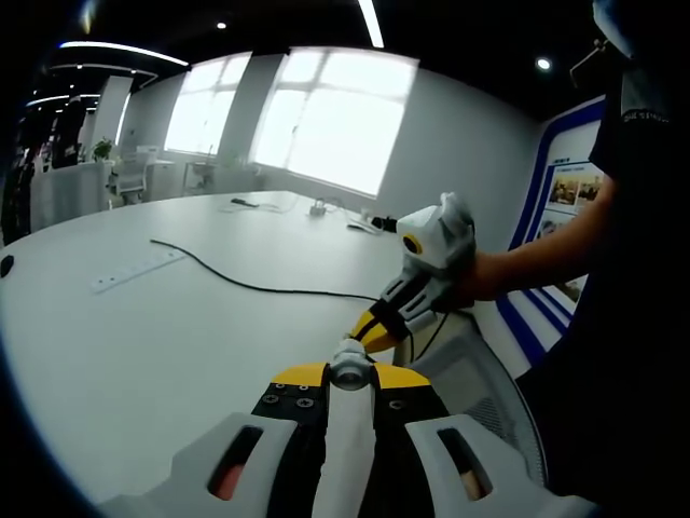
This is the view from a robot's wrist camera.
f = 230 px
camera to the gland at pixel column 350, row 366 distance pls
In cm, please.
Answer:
11.1 cm
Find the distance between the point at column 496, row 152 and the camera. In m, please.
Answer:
1.806 m
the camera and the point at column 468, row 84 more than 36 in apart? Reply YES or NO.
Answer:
YES
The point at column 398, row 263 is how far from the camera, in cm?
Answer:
102.7 cm
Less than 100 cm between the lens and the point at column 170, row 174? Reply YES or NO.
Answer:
NO
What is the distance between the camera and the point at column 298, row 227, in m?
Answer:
1.084 m
